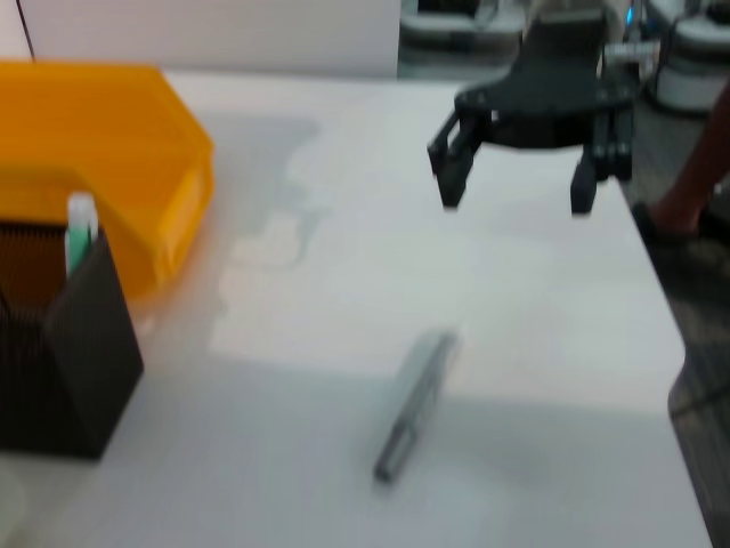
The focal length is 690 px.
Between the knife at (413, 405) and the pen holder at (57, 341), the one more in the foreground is the pen holder.
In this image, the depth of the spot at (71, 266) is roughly 33 centimetres.
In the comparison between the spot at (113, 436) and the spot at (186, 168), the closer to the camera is the spot at (113, 436).
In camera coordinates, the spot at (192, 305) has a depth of 46 centimetres.
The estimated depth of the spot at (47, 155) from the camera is 52 centimetres.
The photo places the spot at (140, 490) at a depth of 35 centimetres.
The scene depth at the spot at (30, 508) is 34 centimetres.
